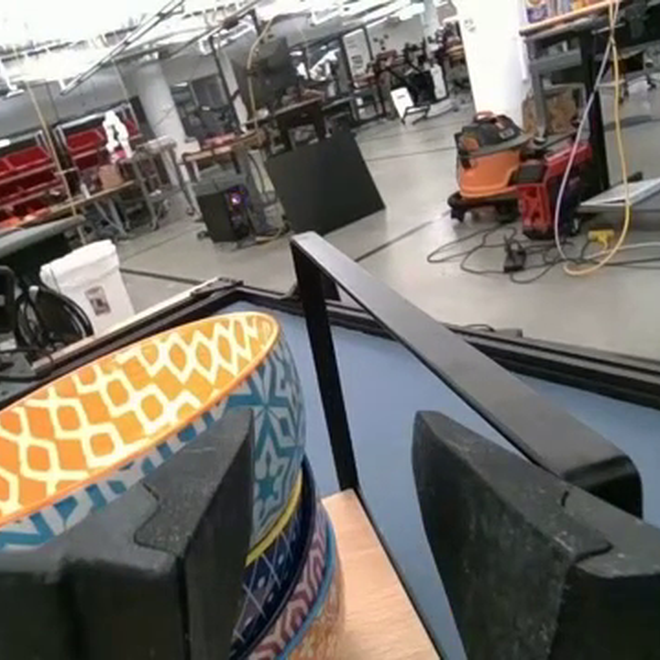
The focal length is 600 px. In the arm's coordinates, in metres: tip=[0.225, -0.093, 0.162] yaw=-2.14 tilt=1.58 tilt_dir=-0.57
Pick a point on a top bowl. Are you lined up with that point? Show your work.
Top bowl: pixel (63, 450)
Going straight down, the gripper lands: below the image
Gap right in the image ≈ -0.101 m
Gap up in the image ≈ 0.087 m
Image right, in the arm's axes = (cos(yaw), sin(yaw)) = (cos(-2.14), sin(-2.14)) = (-0.539, -0.842)
Image up, in the arm's axes = (-sin(yaw), cos(yaw)) = (0.842, -0.539)
Move = gap right * image right + gap up * image up = -0.101 * (-0.539, -0.842) + 0.087 * (0.842, -0.539) = (0.128, 0.038) m
Goal = tip + move = (0.225, -0.093) + (0.128, 0.038) = (0.353, -0.055) m
Distance to move = sqrt(0.128^2 + 0.038^2) = 0.134 m
Lined up (within 0.02 m)? 0.134 >= 0.02, so no
